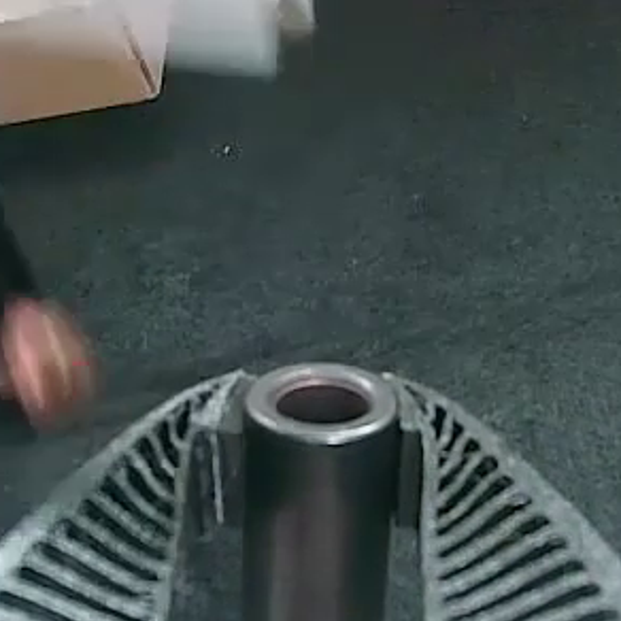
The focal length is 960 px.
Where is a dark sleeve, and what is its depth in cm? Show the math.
Location: (320, 507)
Endpoints: (245, 522), (392, 522)
Apparent size = 392 - 245 = 147 px
Real size ≈ 1.9 cm
Distance = focal length · real size / apparent size = 960 · 1.9 / 147 = 12.4 cm
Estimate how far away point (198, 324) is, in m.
0.260
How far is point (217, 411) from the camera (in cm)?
12.5
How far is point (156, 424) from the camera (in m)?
0.120
